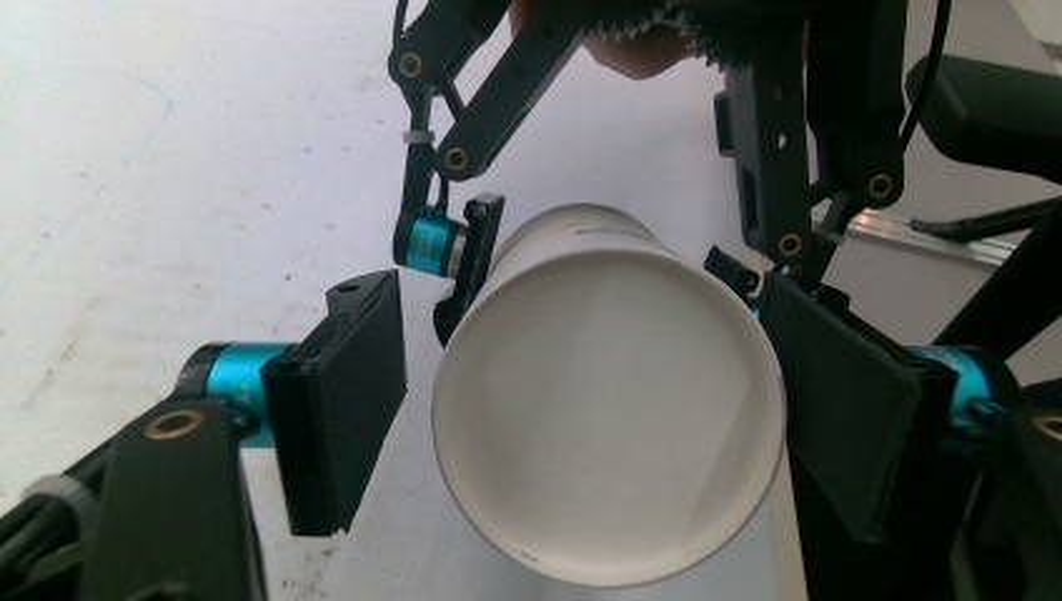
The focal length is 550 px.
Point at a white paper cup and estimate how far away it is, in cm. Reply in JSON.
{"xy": [609, 401], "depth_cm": 8.1}
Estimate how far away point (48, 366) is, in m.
0.196
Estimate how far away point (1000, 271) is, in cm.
40.7
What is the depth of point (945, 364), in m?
0.071
